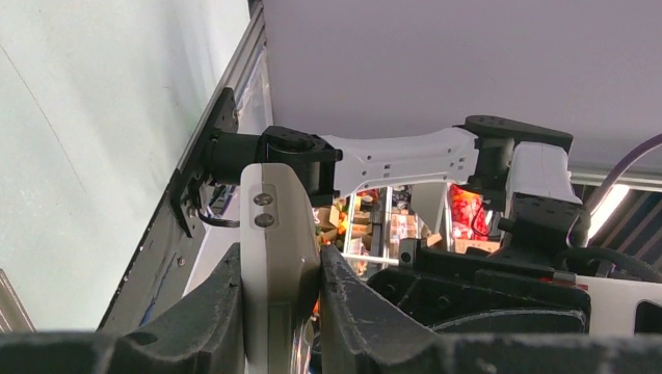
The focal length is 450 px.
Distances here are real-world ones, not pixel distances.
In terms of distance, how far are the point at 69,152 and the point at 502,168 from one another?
1.575 ft

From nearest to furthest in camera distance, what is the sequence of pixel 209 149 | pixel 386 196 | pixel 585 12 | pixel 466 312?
pixel 466 312, pixel 209 149, pixel 585 12, pixel 386 196

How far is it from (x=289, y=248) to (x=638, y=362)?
0.086 meters

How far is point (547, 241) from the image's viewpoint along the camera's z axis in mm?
333

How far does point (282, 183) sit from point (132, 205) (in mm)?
289

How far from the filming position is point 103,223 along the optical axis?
32.9 centimetres

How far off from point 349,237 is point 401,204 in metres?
0.667

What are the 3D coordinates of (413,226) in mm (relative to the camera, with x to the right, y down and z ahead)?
(790, 393, 4457)

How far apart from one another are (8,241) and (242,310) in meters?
0.208

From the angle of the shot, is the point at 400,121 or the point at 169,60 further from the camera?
the point at 400,121

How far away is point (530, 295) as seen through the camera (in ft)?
0.709

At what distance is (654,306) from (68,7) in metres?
0.352

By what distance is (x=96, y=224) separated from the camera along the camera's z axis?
31.9 centimetres

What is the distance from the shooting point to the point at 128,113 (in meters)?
0.350

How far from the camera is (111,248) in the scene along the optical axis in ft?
1.128

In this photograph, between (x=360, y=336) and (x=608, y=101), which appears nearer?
(x=360, y=336)

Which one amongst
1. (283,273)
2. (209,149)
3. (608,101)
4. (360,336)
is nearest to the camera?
(360,336)

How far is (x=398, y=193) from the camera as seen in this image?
4760 millimetres

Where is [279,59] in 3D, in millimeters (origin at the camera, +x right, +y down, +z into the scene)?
(-92, -222, 777)

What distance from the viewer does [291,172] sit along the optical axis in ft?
0.439

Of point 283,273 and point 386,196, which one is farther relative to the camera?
point 386,196

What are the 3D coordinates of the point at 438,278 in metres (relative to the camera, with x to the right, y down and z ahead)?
(0.055, 0.048, 0.239)

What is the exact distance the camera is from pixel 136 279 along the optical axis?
0.386 meters
